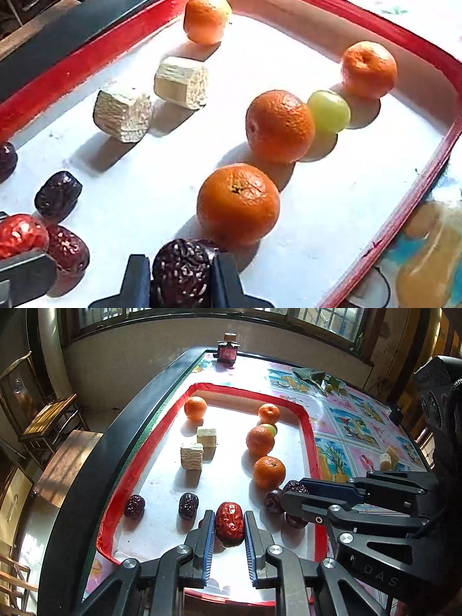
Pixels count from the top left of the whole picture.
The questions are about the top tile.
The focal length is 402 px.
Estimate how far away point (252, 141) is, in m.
0.198
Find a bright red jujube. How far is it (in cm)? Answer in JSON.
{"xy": [12, 236], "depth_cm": 14.2}
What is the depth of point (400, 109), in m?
0.214
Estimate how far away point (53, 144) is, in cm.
24.4
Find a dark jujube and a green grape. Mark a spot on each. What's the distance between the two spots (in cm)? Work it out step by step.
Dark jujube: at (181, 282), depth ≈ 11.8 cm
Green grape: at (329, 109), depth ≈ 19.9 cm
Gap across the image ≈ 10.2 cm
Depth gap = 19.9 − 11.8 = 8.1 cm
Distance = √(gap across the image² + depth gap²) = √(10.2² + 8.1²) = 13.0 cm
